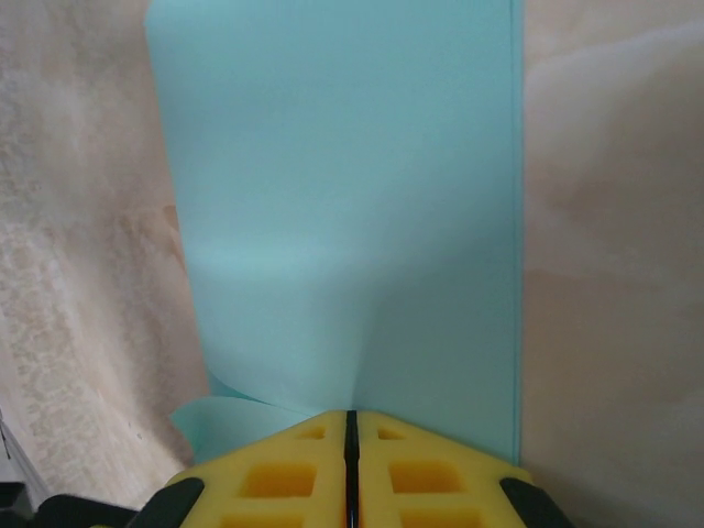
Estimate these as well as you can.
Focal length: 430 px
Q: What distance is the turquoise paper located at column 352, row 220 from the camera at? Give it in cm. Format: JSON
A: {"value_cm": 8}
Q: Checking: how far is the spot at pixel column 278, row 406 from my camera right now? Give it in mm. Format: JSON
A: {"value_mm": 116}
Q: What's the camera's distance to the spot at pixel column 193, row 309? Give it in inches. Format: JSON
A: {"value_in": 5}
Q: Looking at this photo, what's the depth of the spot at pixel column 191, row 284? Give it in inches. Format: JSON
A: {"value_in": 5}
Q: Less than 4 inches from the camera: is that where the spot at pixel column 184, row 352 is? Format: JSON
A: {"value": false}
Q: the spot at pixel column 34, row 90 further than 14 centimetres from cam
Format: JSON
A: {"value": true}
